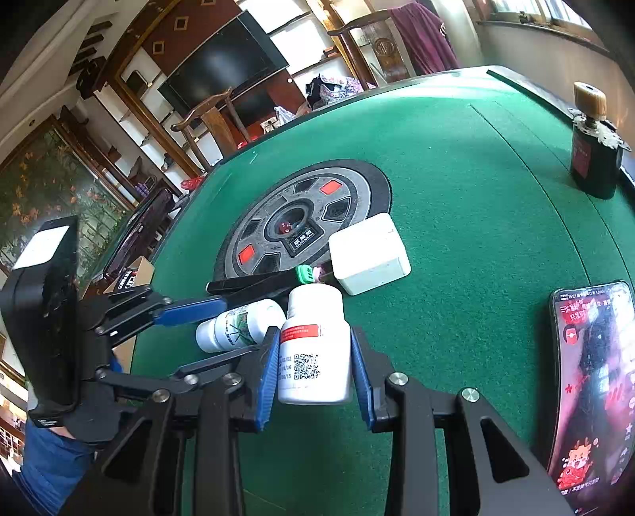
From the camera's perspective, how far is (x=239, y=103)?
1920 millimetres

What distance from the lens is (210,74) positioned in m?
1.539

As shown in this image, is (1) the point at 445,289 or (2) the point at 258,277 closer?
(1) the point at 445,289

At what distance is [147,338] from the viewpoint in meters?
0.299

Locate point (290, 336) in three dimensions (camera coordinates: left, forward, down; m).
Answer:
(0.011, 0.105, 0.030)

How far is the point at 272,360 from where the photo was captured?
9.4cm

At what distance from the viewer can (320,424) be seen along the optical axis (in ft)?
0.417

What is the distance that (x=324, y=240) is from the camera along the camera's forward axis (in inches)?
8.79

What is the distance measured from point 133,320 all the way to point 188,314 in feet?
0.152

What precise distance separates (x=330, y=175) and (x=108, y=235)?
3403 millimetres

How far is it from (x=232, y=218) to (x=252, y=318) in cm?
25.2

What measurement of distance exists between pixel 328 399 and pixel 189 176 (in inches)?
128.94

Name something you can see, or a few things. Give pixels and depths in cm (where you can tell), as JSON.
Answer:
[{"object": "phone", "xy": [591, 381]}, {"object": "red-banded white bottle", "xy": [314, 349], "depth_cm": 9.8}, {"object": "green counter", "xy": [456, 206], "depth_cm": 17.1}, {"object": "dark bottle", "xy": [593, 147]}]

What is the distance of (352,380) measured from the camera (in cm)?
9.9

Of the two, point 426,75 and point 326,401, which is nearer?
point 326,401

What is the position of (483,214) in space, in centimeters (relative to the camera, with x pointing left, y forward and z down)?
(-13.0, 15.3, -4.2)

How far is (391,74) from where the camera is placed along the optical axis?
2.701 feet

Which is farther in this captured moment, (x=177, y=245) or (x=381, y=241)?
(x=177, y=245)
